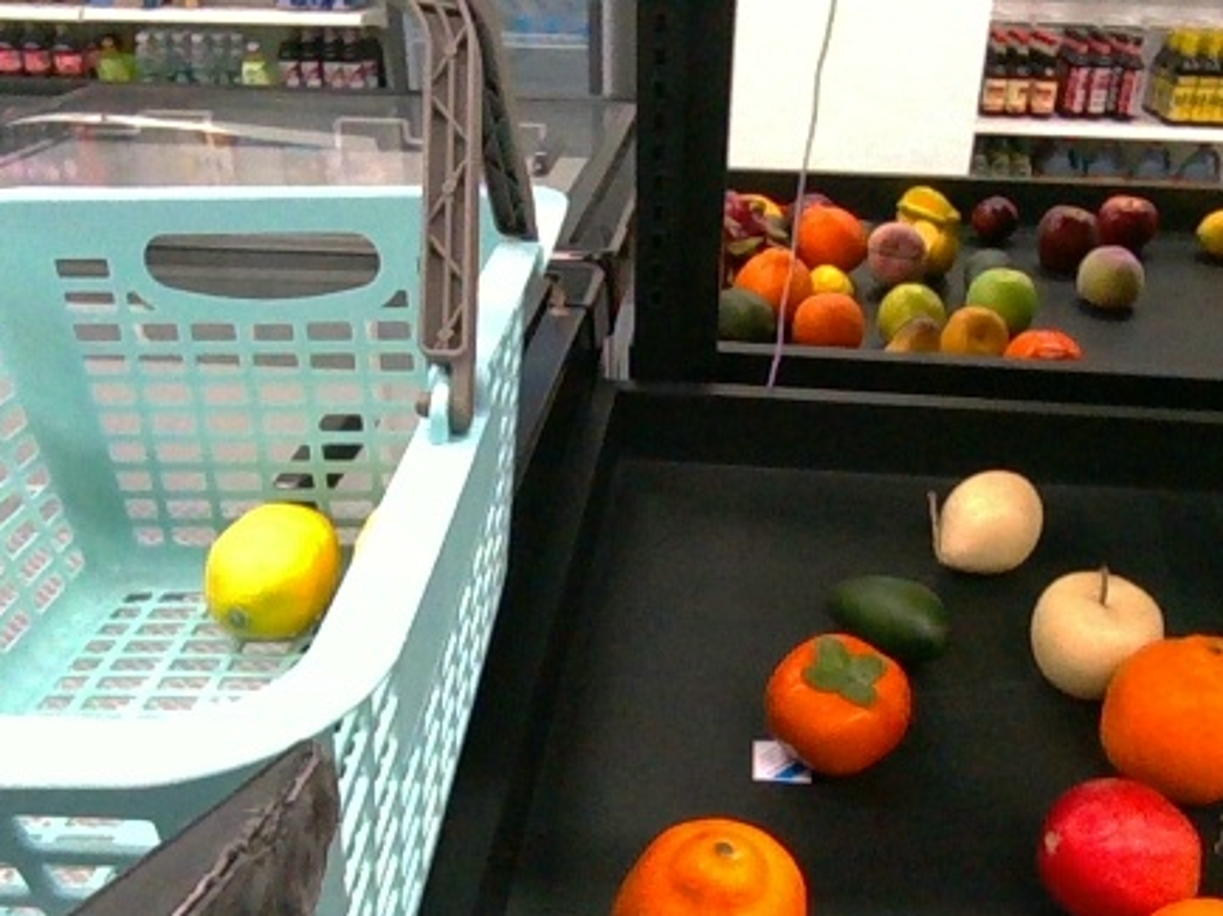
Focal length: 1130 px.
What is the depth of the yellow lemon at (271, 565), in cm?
52.7
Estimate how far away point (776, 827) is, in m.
0.634
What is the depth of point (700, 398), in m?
0.982
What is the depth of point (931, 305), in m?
1.234
